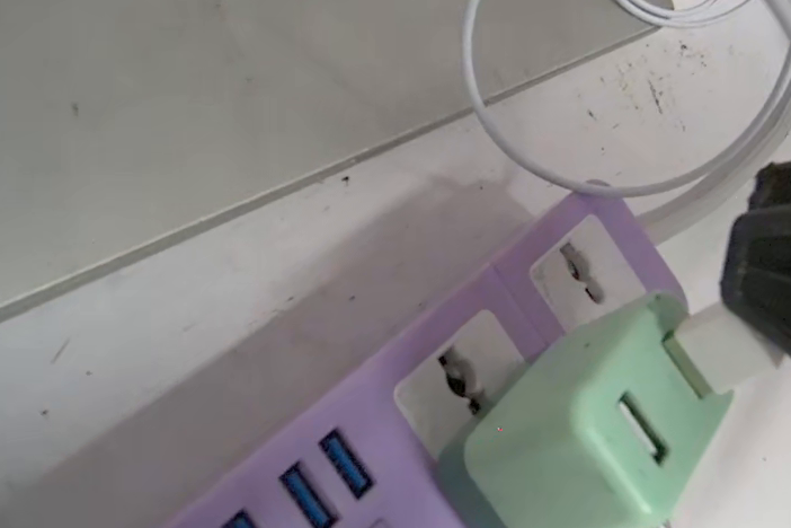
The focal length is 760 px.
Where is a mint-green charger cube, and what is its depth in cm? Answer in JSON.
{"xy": [575, 460], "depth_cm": 12.4}
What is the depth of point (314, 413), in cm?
14.2
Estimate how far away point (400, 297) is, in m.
0.199
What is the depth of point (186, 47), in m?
0.174
